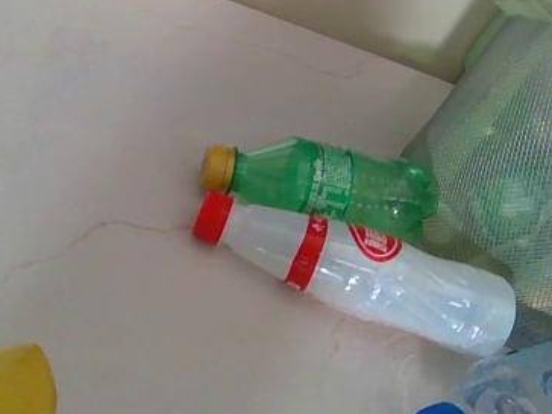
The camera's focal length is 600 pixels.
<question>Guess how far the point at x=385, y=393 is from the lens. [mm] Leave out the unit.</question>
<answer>367</answer>
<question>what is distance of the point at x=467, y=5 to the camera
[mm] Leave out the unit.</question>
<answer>633</answer>
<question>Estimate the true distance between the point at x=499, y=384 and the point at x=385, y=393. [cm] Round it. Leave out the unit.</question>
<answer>7</answer>
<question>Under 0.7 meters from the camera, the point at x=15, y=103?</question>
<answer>Yes.</answer>
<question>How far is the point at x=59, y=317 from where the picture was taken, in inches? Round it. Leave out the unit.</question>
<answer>12</answer>
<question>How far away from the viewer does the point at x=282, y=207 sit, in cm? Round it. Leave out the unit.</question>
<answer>38</answer>
